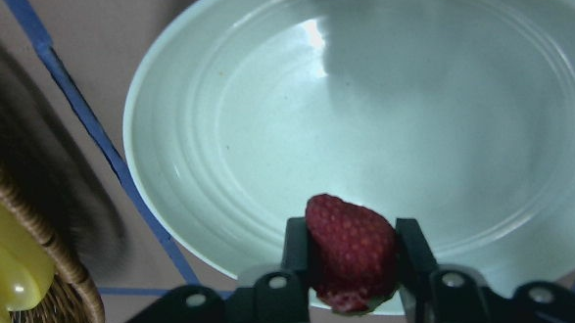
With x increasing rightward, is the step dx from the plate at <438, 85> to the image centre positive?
No

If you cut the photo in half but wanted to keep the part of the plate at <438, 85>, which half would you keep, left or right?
Right

